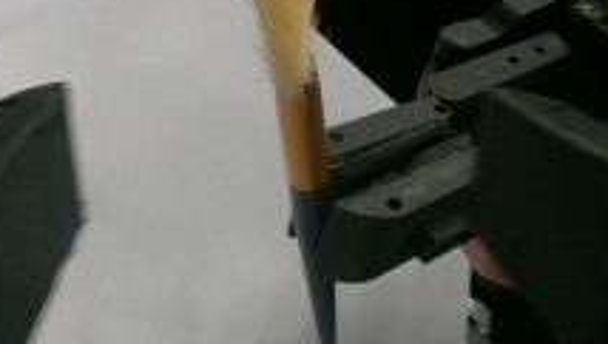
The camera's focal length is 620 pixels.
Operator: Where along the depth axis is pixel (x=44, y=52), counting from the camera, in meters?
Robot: 0.279 m
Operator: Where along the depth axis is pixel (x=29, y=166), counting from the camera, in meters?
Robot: 0.087 m
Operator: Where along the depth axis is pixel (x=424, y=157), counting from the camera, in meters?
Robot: 0.133 m
